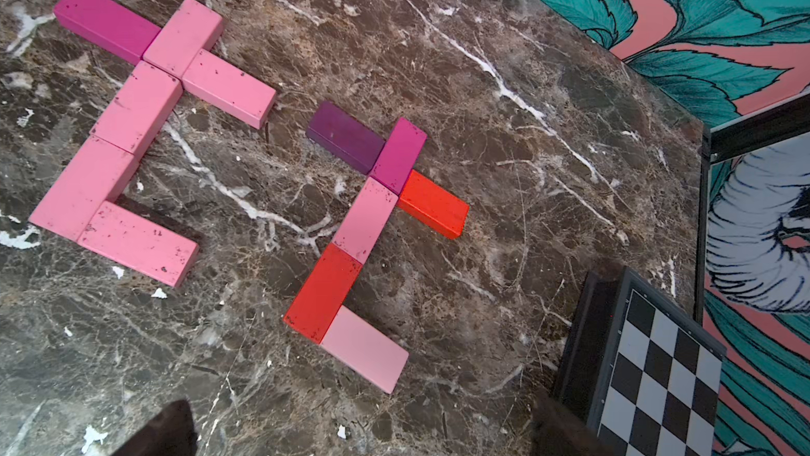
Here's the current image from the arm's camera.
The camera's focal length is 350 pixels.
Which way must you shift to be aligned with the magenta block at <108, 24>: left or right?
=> That's left.
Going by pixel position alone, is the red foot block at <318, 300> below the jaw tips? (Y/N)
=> N.
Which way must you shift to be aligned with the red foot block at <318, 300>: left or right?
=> That's left.
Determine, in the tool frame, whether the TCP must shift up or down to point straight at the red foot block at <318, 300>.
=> Move the gripper down.
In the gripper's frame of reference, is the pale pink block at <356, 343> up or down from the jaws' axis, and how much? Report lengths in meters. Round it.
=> Go 0.09 m down.
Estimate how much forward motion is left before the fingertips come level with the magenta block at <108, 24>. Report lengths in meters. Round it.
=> Close to 0.21 m.
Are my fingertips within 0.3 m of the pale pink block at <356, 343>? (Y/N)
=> Y.
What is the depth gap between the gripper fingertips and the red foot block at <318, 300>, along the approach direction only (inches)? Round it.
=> Approx. 5 in.
